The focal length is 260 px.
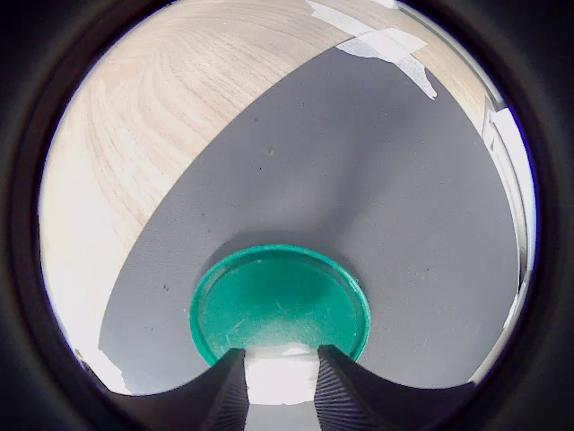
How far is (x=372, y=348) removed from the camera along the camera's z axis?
11.3cm

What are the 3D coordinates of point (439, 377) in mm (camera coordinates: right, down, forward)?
(131, 136, 118)

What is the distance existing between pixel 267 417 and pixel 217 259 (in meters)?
0.12

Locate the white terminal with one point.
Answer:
(279,374)

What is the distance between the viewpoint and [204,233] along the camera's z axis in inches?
4.21

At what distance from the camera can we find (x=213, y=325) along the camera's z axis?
4.19 inches

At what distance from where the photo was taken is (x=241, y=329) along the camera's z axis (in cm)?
10.7

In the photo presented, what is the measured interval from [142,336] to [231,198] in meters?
0.10

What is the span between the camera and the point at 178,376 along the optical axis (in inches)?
4.29

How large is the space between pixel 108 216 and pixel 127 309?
0.182 feet

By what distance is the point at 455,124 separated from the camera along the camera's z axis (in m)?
0.11

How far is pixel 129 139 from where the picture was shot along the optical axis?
103 millimetres

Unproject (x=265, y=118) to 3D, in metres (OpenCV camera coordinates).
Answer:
(-0.011, -0.047, 0.106)

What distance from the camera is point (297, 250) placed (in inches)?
4.04

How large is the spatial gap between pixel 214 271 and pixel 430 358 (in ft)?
0.49
